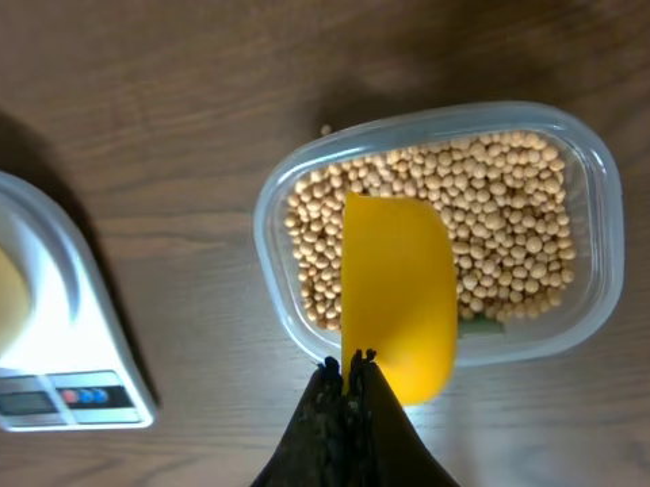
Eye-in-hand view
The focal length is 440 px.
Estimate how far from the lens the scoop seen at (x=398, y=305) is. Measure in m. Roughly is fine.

The depth is 0.11m.

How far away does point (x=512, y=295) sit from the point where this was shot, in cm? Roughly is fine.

I'd estimate 22cm.

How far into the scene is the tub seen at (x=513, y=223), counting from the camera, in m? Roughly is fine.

Maybe 0.22m.

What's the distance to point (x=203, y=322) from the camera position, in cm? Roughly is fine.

33cm from the camera.

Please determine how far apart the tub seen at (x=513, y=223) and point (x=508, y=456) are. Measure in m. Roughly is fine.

Close to 0.19m.

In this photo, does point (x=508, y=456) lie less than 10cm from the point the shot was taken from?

No.

